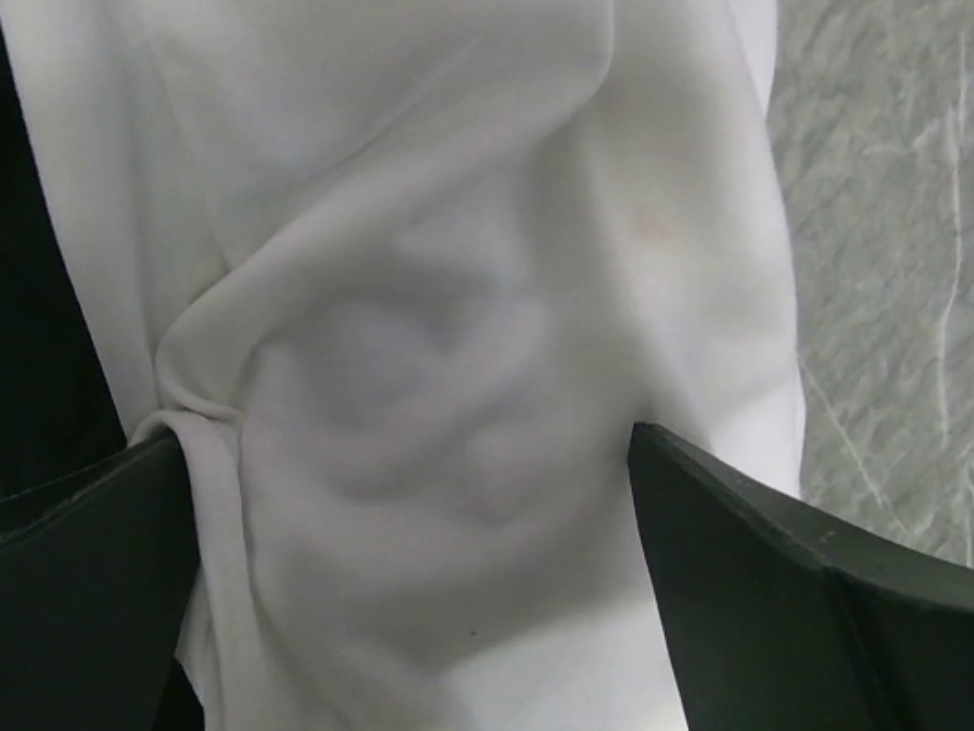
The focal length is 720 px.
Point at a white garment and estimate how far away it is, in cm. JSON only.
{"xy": [411, 189], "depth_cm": 11.2}
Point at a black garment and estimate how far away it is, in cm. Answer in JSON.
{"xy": [11, 332], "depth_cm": 12.4}
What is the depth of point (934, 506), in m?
0.25
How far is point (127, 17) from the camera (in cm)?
9.5
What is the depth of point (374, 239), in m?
0.12
